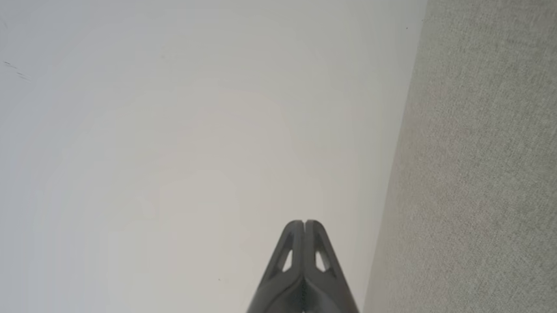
How distant is the spot at (520, 170) from the spot at (429, 120)? (Unit: centimetres)
=> about 12.5 cm
Depth to the spot at (550, 285), please. (Unit: centimetres)
=> about 14.2 cm
What's the camera depth reading for the spot at (390, 279)? (Unit: centimetres)
=> about 37.0 cm
What is the depth value of the spot at (507, 290)? (Unit: centimetres)
=> about 17.1 cm
how much behind the spot at (474, 278) is the spot at (429, 120)
(Unit: centimetres)
=> about 7.9 cm
